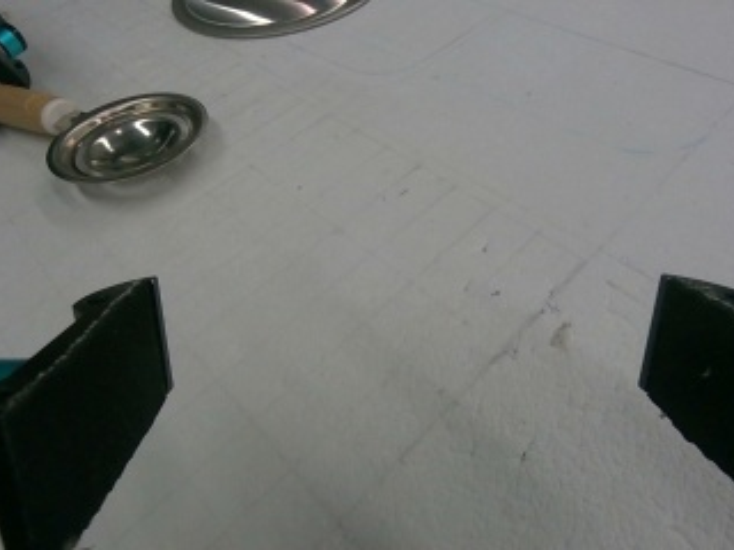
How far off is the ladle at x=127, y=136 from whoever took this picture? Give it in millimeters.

239 mm

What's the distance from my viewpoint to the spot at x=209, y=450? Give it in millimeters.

146 mm

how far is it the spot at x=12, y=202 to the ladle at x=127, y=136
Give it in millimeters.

60 mm

